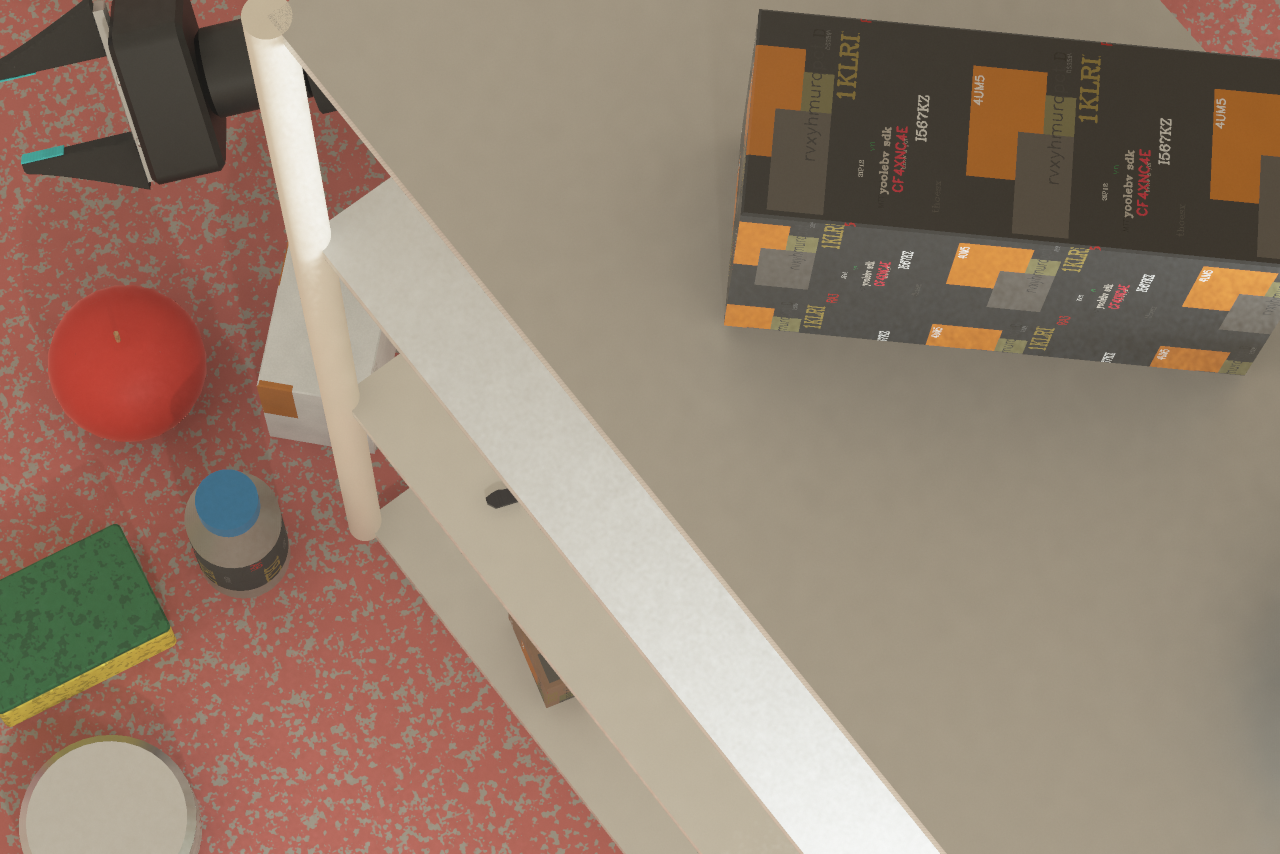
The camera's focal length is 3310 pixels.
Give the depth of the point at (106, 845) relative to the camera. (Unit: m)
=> From the viewpoint of this photo, the point at (106, 845) is 1.58 meters away.
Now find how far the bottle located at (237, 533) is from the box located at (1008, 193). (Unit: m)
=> The direct distance between the box located at (1008, 193) and the bottle located at (237, 533) works out to 0.69 meters.
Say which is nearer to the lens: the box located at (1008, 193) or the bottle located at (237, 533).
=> Between the bottle located at (237, 533) and the box located at (1008, 193), the nearer to the camera turns out to be the box.
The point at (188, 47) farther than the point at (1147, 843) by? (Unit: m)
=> The additional distance from the camera to the point at (188, 47), beyond the point at (1147, 843), is 0.57 meters.
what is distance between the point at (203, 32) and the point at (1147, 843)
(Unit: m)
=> The distance separating the point at (203, 32) and the point at (1147, 843) is roughly 0.77 meters.
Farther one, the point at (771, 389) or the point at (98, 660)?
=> Seen from the camera, of the point at (771, 389) and the point at (98, 660) the further one is the point at (98, 660).
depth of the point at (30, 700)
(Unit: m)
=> In camera coordinates, the point at (30, 700) has a depth of 1.61 meters.
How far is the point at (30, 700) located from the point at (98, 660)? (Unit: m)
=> From the point at (30, 700) to the point at (98, 660) it is 0.04 meters.
